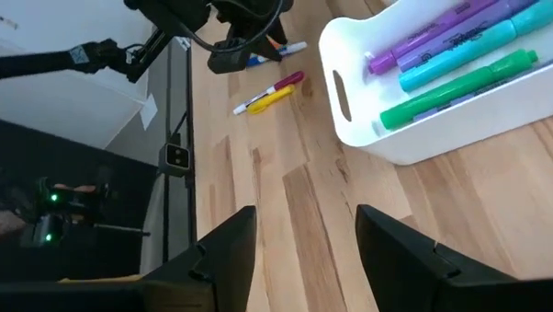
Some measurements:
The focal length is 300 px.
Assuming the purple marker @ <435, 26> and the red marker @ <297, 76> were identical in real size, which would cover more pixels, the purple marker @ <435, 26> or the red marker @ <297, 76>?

the purple marker

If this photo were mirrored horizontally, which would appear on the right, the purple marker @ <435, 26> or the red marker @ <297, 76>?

the red marker

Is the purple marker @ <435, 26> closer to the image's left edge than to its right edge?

no

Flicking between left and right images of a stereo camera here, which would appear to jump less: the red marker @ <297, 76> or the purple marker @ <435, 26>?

the red marker

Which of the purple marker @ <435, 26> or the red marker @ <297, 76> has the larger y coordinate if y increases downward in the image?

the red marker

